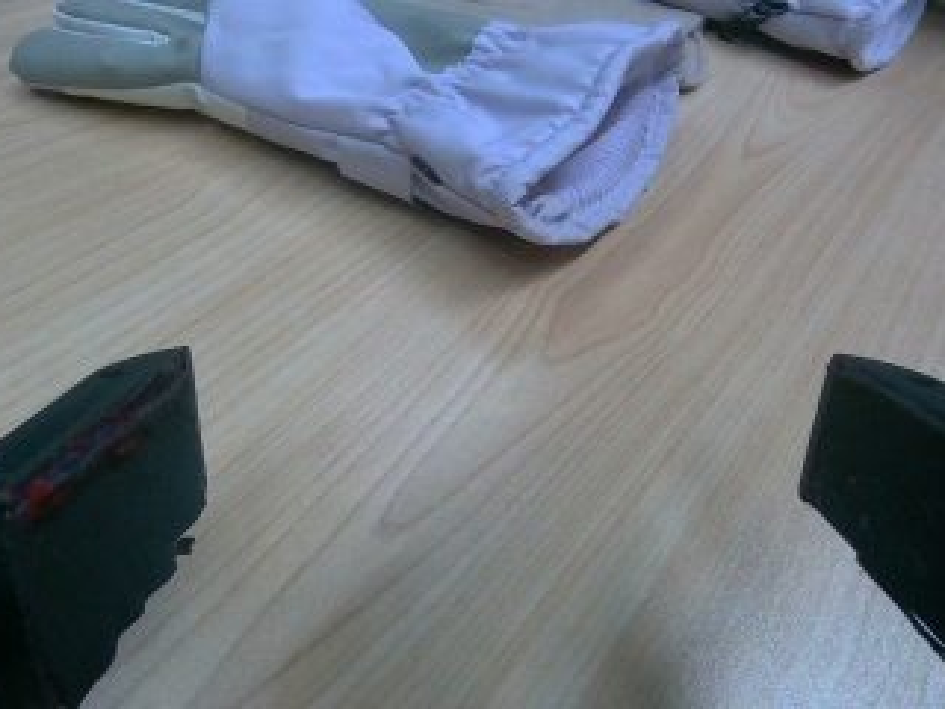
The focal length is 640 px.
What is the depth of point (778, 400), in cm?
15.3
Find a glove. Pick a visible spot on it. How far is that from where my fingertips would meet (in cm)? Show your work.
Where the fingertips would meet: at (497, 397), depth: about 11.4 cm
Glove: at (491, 119), depth: about 18.7 cm
Forward = object depth - fingertip depth = 18.7 - 11.4 = 7.3 cm
Right of the fingertips: about 0.5 cm
Down from the fingertips: about -7.6 cm
Distance = sqrt(forward^2 + right^2 + down^2) = sqrt(7.3^2 + 0.5^2 + (-7.6)^2) = 10.5 cm
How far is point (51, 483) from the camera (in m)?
0.062
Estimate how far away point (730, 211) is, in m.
0.204
